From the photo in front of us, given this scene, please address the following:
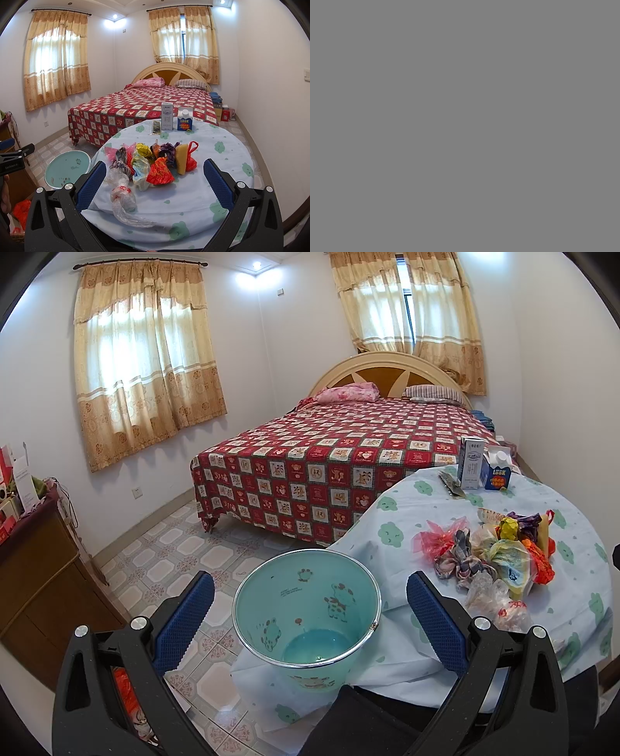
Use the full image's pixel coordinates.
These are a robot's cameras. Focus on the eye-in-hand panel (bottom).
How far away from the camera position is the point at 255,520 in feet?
4.275

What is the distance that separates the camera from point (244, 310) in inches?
86.09

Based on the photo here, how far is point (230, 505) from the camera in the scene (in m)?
1.361

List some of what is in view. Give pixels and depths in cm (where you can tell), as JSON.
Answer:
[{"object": "teal bin", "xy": [306, 624], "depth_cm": 49.1}, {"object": "round table", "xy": [399, 508], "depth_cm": 47.1}, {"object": "wooden cabinet", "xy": [34, 562]}]

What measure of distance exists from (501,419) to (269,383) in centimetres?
292.8

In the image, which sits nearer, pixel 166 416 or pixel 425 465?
pixel 425 465

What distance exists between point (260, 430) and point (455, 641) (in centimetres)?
165.4

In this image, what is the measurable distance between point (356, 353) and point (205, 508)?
2318 millimetres

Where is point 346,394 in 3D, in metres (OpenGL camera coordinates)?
(0.367, 1.115, -2.177)

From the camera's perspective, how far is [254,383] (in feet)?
8.687

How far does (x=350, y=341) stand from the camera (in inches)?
89.38

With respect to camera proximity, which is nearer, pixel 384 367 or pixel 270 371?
pixel 384 367

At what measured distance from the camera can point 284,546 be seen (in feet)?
4.550

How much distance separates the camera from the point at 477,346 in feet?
5.199

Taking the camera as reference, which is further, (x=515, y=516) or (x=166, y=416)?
(x=166, y=416)

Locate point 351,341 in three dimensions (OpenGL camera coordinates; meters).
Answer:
(0.472, 1.905, -2.259)

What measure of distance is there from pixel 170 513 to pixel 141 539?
1.383 feet

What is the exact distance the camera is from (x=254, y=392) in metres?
2.684
